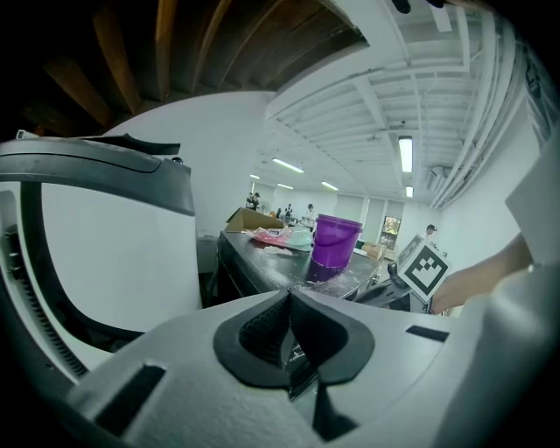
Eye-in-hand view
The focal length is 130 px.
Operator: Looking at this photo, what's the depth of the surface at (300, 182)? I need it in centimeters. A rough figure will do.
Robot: 521 centimeters
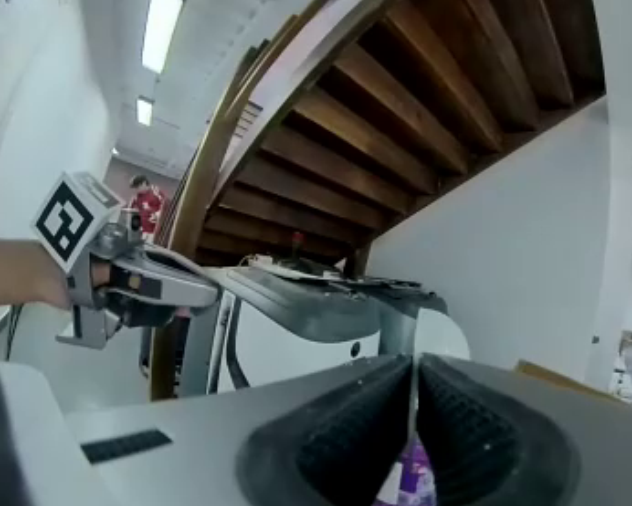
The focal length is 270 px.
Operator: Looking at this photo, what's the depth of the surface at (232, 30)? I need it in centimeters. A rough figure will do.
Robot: 179 centimeters
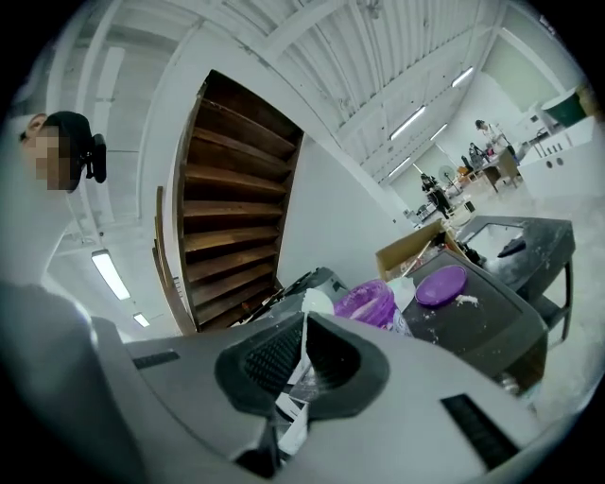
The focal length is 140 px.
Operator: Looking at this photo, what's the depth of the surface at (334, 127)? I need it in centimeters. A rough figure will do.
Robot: 181 centimeters
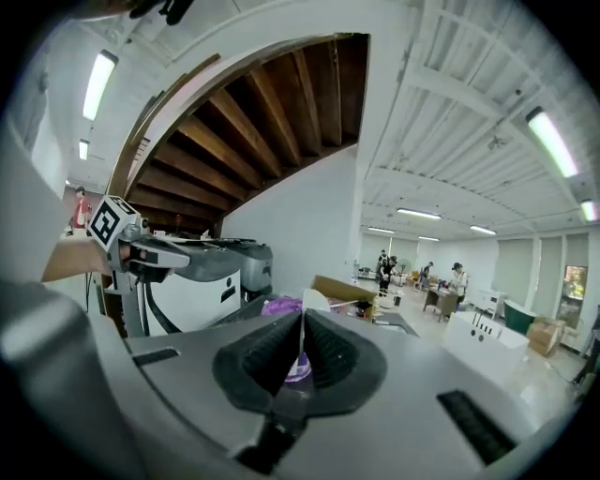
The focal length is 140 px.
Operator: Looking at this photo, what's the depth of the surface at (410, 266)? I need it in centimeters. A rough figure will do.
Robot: 447 centimeters
